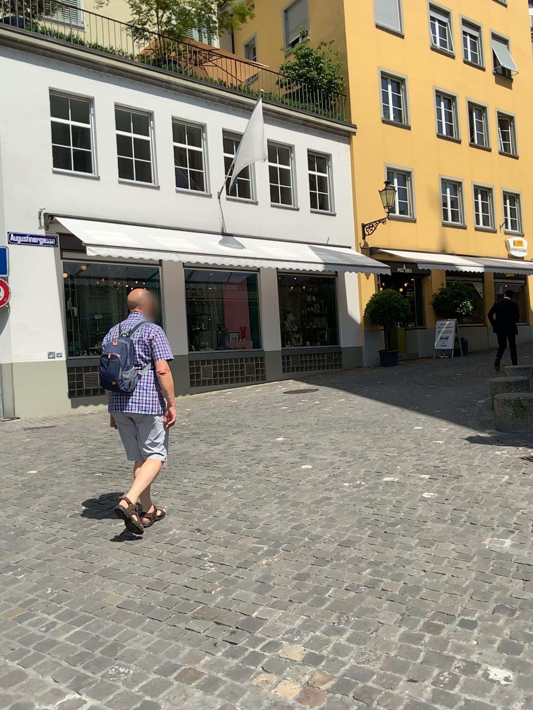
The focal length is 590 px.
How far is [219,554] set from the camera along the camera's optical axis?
3.51 meters

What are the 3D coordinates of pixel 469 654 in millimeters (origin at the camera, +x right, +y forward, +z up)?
(803, 2359, -1203)

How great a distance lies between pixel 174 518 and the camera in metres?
4.20

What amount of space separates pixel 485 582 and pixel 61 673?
2.02 metres

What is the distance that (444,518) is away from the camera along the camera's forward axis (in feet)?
12.7

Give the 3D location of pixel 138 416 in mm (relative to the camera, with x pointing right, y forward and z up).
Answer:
(-881, 4047, -432)

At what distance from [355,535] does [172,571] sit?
1133mm

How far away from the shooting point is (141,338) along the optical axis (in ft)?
13.0

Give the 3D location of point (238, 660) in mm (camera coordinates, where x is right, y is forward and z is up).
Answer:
(-118, 2412, -1253)

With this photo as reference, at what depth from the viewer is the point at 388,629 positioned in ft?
8.42

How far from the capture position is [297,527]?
385 cm

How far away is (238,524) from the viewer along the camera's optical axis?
13.0ft

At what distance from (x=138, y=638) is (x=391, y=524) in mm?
1819

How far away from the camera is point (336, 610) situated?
276 centimetres

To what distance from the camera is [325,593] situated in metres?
2.93
